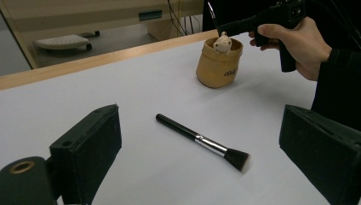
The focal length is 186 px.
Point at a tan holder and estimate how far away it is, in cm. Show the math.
Pixel: (218, 64)
Opposite edges: (212, 87), (226, 35)
Size in pixels = sqrt((226 - 212)^2 + (87 - 35)^2) = 54 px
Real size ≈ 9.9 cm
Depth = focal length * real size / size in pixels = 186 * 9.9 / 54 = 34.1 cm
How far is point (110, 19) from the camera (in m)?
1.371
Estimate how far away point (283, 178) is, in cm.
23.1
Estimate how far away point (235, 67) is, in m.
0.357
